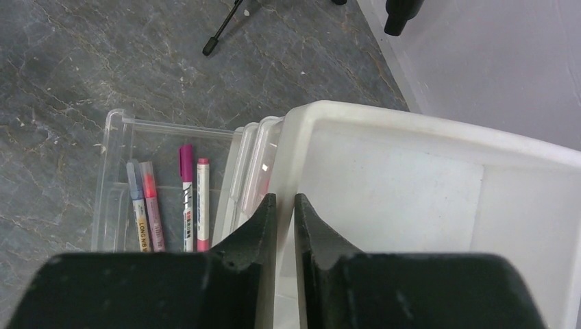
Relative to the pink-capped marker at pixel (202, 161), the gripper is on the right.
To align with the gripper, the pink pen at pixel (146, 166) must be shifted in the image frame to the right.
